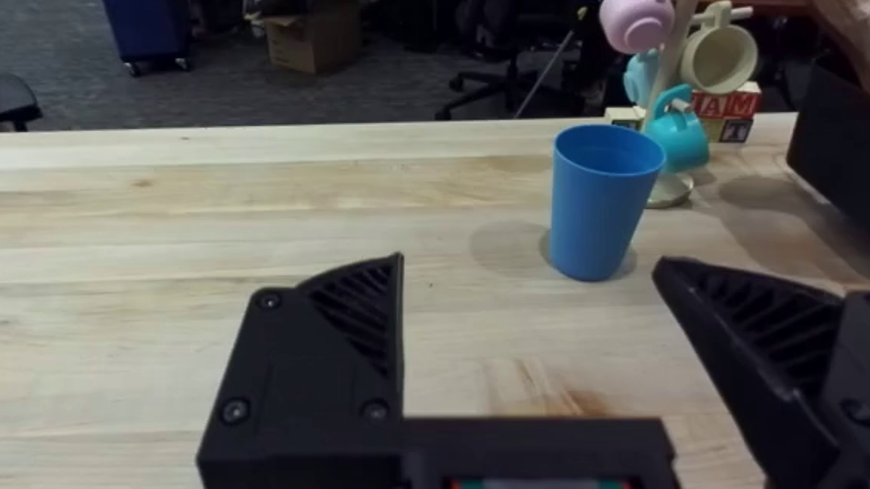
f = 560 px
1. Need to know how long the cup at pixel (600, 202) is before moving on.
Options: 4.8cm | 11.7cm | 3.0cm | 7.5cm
11.7cm
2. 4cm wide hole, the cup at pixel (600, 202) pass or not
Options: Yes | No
No
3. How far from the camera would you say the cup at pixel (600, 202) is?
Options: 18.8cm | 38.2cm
38.2cm
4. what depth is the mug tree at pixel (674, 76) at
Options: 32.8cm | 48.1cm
48.1cm
